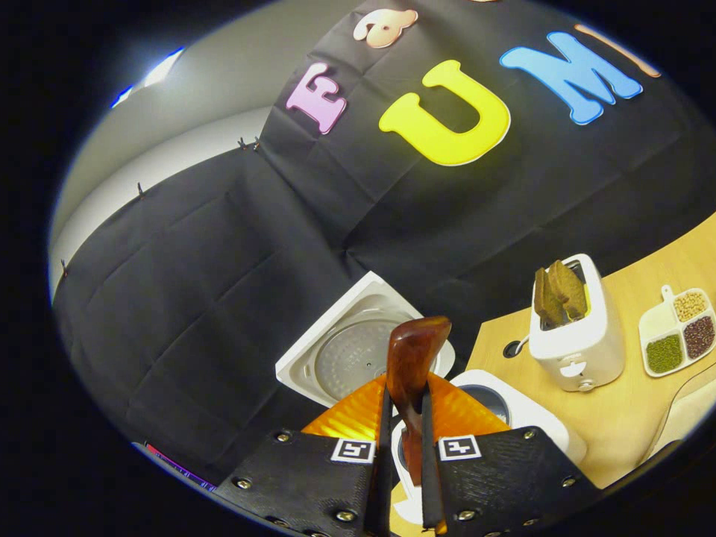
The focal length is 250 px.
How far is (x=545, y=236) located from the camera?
0.504 m

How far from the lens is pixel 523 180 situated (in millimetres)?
471

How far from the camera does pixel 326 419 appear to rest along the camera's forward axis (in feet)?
0.281

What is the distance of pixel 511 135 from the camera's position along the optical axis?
421mm

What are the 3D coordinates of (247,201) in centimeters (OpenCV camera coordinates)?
(-62.1, -40.5, 116.6)

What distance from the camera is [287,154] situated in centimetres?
101.9

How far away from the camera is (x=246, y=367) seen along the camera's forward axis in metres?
0.821

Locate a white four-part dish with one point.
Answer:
(678,332)

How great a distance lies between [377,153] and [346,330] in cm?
63.5

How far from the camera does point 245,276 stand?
997 millimetres

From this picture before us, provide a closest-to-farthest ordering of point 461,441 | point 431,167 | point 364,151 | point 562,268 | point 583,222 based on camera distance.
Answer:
point 461,441 → point 562,268 → point 583,222 → point 431,167 → point 364,151

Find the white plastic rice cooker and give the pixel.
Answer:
(521, 414)

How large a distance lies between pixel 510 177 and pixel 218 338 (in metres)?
1.190

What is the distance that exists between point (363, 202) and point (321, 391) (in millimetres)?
725

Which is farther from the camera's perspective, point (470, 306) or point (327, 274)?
point (327, 274)

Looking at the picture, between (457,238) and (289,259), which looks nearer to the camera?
(457,238)

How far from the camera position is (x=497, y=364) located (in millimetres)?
511

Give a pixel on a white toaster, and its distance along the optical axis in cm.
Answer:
[581,343], 19.3 cm

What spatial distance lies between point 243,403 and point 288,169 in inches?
47.25

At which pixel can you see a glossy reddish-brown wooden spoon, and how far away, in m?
(413, 365), 0.095 m

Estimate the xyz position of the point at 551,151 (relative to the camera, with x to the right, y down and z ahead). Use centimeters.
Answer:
(44.8, -33.7, 36.8)

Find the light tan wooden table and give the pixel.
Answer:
(685, 261)
